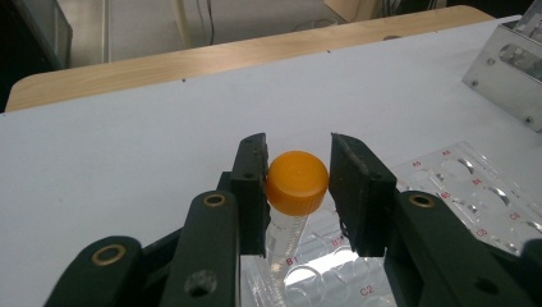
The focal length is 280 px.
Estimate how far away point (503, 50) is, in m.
0.301
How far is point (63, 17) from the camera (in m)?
1.480
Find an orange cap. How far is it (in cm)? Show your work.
Pixel: (295, 184)
Edge pixels: (289, 213), (304, 153)
Size in the image = sqrt((304 - 289)^2 + (213 - 153)^2) = 62 px
Real size: about 2.0 cm
Distance = focal length * real size / size in the image = 280 * 2.0 / 62 = 9.0 cm
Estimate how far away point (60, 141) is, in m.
0.256
